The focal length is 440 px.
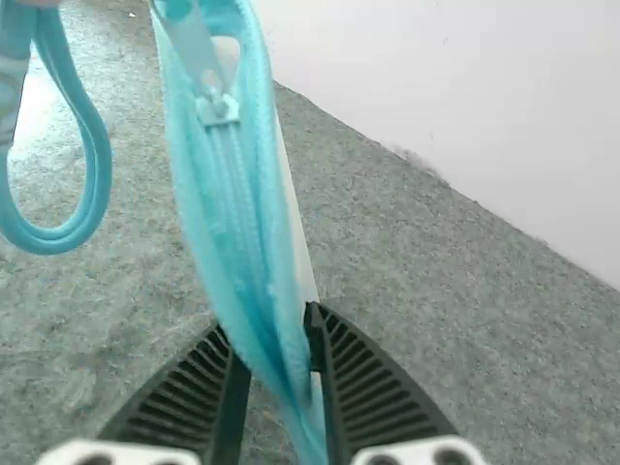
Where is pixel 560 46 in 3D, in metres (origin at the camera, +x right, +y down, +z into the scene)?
(0.199, -0.153, 0.360)

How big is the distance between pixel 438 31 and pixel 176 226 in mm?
297

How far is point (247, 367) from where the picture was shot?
106 millimetres

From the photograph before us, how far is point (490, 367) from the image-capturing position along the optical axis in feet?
0.977

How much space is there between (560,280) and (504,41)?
0.210m

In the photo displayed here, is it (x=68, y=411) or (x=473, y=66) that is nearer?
(x=68, y=411)

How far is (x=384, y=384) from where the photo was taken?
0.092m

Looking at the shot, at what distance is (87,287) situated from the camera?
0.834 ft

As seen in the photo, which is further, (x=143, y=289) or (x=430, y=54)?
(x=430, y=54)

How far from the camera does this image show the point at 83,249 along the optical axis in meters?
0.268

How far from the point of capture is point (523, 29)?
0.367m

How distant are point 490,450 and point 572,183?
0.897 ft

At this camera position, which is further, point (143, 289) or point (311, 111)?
point (311, 111)

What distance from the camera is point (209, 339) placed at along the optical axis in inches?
4.08

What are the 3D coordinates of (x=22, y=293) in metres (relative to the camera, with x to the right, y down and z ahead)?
(-0.165, 0.034, 0.244)

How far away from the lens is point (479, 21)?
38.3cm

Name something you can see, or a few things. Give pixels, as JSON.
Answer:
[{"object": "slider", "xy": [216, 104]}]

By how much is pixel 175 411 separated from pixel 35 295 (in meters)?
0.208
